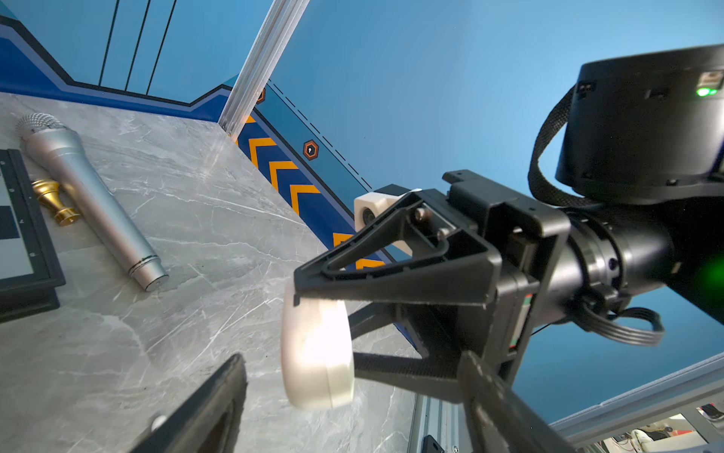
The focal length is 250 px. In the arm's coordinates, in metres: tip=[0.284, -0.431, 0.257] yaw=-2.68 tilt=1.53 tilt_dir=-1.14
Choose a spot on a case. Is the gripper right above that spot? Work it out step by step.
Case: at (317, 353)
Where the gripper would land: (350, 368)
Error right in the picture ≈ -0.013 m
Error up in the picture ≈ 0.001 m
Picture right, in the arm's axes = (cos(yaw), sin(yaw)) = (cos(-2.68), sin(-2.68)) = (-0.895, -0.445)
Picture up, in the arm's axes = (-sin(yaw), cos(yaw)) = (0.445, -0.895)
Move = error right × picture right + error up × picture up = -0.013 × (-0.895, -0.445) + 0.001 × (0.445, -0.895) = (0.012, 0.005) m
New position = tip + move = (0.284, -0.431) + (0.012, 0.005) = (0.296, -0.426) m
Length of the move = √(0.012² + 0.005²) = 0.013 m
Lined up (within 0.02 m)? 0.013 < 0.02, so yes
